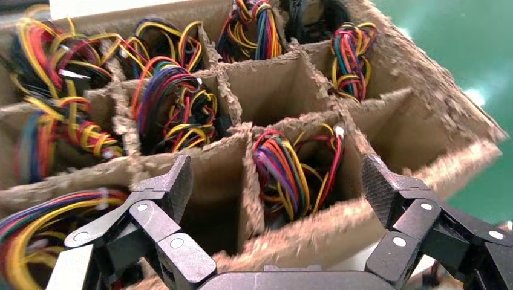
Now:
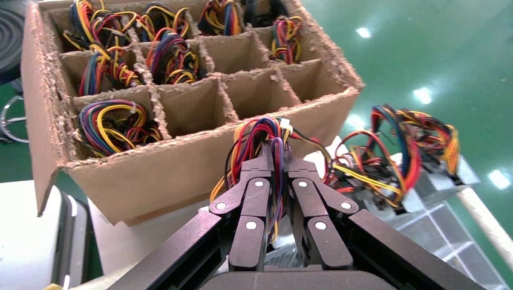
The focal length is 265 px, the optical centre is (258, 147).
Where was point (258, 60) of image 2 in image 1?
[309, 96]
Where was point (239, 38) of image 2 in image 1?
[279, 63]
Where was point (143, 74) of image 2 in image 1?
[124, 135]
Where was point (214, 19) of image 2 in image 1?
[241, 35]
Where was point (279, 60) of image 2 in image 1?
[344, 95]
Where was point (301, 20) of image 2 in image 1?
[375, 27]
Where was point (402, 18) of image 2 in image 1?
[458, 14]
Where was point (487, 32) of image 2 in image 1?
out of view
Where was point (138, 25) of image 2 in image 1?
[124, 54]
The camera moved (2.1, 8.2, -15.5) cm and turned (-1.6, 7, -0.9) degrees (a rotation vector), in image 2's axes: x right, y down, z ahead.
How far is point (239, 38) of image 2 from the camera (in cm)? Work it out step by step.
In image 1: (279, 63)
Lens distortion: small
Without the rotation = (279, 63) rotated by (1.6, -7, 0.9) degrees = (248, 55)
Disparity in y = 55 - 38 = 17 px
Pixels from centre = 55 - 147 = -92 px
Depth = (focal length × move down - pixels from centre × move ahead) / disparity = (265 × 8.2 - (-92) × (-15.5)) / 17 = (2173 - 1426) / 17 = 747 / 17 = 43.9 cm
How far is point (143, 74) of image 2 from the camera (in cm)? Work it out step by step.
In image 1: (124, 135)
Lens distortion: small
Without the rotation = (124, 135) rotated by (1.6, -7, 0.9) degrees = (80, 124)
Disparity in x = 80 - 143 = -63 px
Pixels from centre = 80 - 258 = -178 px
Depth = (focal length × move right - pixels from centre × move ahead) / disparity = (265 × 2.1 - (-178) × (-15.5)) / (-63) = (556.5 - 2759) / (-63) = -2202.5 / (-63) = 35.0 cm
